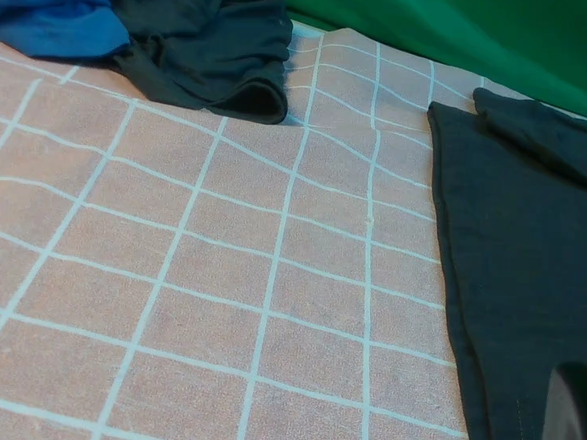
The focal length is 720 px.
Which of the surface at (395, 326) and the surface at (303, 61) is at the front, depth-wise? Answer: the surface at (395, 326)
Now determine: the surface at (460, 222) or the surface at (401, 37), which is farther from the camera? Answer: The surface at (401, 37), by depth.
What's the distance from my viewpoint to the surface at (464, 202)? Answer: Around 0.441 metres.
At what distance from the camera does the surface at (128, 135) appear? Answer: Depth: 0.399 metres.
Let me know the depth of the surface at (115, 141). Answer: About 0.392 metres from the camera.
